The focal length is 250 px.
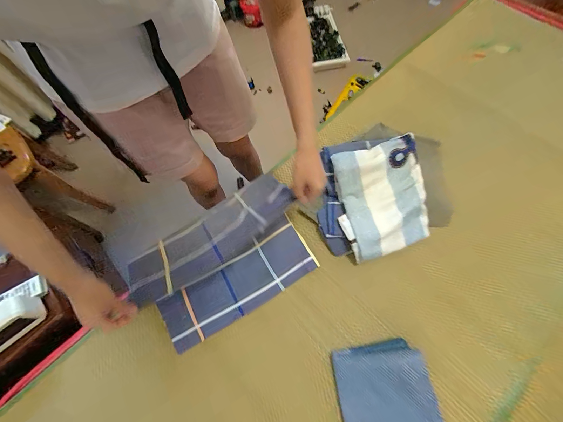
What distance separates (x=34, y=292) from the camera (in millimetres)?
553

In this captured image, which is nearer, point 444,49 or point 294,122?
point 294,122

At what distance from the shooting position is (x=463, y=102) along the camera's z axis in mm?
1248

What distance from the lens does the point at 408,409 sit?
48.0cm

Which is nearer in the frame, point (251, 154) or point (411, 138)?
point (411, 138)

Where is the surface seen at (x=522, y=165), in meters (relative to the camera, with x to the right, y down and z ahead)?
(0.948, -0.177, 1.003)

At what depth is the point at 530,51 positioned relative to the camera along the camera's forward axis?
0.961 meters

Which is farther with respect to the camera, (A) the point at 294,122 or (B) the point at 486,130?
(B) the point at 486,130

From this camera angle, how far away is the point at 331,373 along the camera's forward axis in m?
0.540

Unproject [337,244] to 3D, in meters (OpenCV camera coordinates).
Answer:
(0.137, 0.081, 0.619)

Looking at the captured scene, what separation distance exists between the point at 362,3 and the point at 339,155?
169.9 cm

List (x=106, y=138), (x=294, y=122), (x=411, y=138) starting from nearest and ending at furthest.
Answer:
(x=294, y=122), (x=106, y=138), (x=411, y=138)

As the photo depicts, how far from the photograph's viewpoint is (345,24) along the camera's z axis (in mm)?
1804

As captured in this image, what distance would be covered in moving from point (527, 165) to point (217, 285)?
1.228m

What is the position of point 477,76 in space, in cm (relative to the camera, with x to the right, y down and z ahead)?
(92.1, -63.4, 119.8)

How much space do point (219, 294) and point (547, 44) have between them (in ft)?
4.512

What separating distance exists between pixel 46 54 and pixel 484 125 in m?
1.463

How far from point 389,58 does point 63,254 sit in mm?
2075

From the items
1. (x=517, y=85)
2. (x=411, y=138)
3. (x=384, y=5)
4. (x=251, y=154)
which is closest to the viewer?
(x=411, y=138)

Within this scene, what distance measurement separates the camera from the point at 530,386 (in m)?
0.524

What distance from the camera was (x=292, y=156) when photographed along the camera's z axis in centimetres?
74.9

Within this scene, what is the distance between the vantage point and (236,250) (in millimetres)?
630

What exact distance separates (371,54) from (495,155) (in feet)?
3.929
